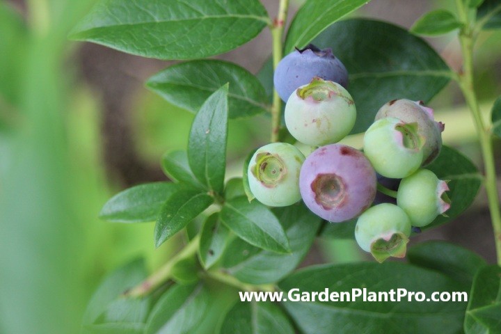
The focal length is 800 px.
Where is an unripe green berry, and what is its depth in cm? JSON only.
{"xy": [320, 113], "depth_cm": 13.5}
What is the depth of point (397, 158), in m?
0.131
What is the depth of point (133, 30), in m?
0.161
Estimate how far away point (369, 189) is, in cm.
13.2
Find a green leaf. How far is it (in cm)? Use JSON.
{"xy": [383, 65], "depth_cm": 18.1}
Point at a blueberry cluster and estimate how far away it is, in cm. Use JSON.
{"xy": [349, 166], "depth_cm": 13.0}
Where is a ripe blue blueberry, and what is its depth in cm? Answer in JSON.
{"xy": [337, 182], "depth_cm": 13.1}
